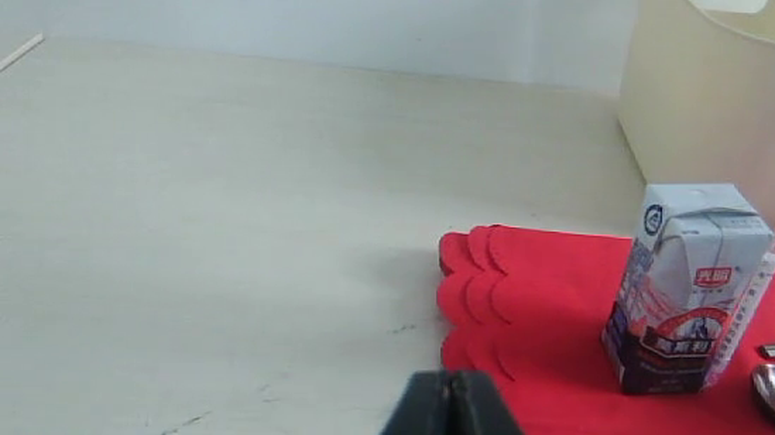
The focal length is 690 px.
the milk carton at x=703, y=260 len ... 106 mm
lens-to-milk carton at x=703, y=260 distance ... 296 mm
